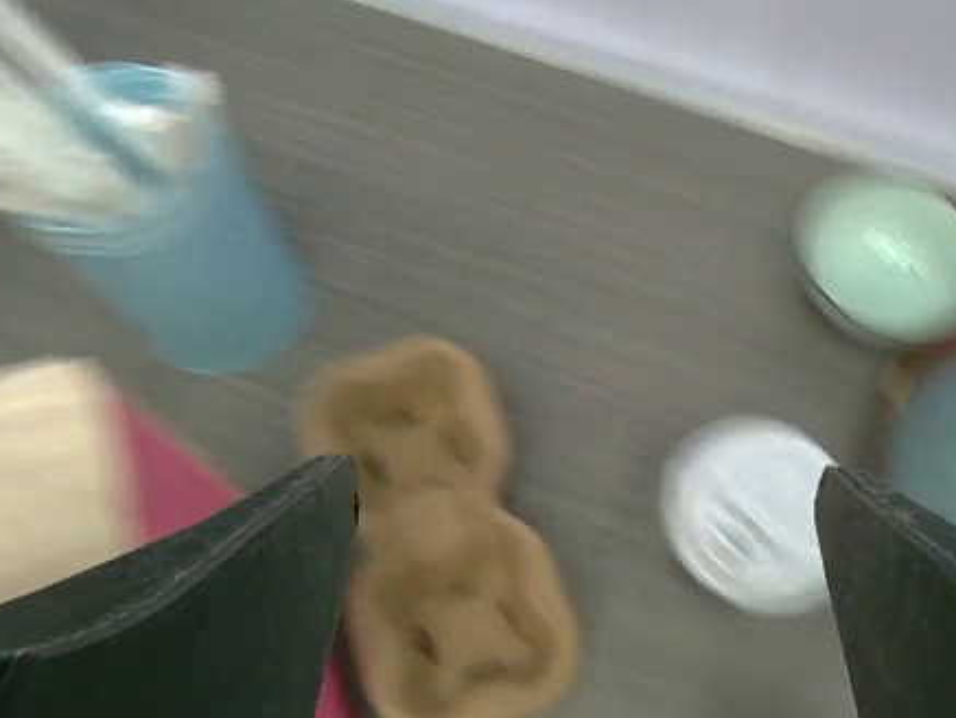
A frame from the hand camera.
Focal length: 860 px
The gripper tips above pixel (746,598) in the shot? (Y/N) Y.
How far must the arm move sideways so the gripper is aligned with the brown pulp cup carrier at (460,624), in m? 0.072 left
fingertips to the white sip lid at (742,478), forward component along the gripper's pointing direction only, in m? 0.149
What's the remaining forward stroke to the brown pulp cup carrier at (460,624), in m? 0.115
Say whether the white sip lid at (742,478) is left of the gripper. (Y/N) N.
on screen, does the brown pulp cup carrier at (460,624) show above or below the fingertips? Below.
